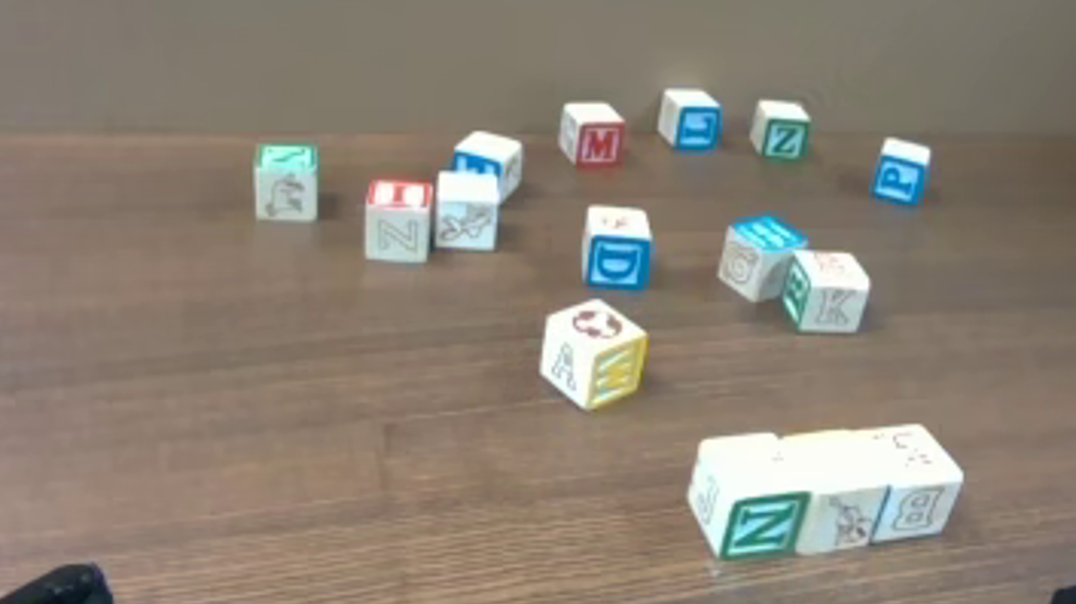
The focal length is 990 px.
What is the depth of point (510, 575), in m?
0.322
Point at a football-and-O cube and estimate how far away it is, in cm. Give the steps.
Location: (400, 199)
Edges: (400, 181), (400, 260)
Size in pixels = 260 − 181 = 79 px
Physical size ≈ 3.9 cm
Depth = focal length × physical size / size in pixels = 990 × 3.9 / 79 = 48.9 cm
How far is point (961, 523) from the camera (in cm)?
37.2
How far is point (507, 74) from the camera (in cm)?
62.8
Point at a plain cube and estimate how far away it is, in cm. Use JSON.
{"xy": [467, 190], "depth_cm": 49.0}
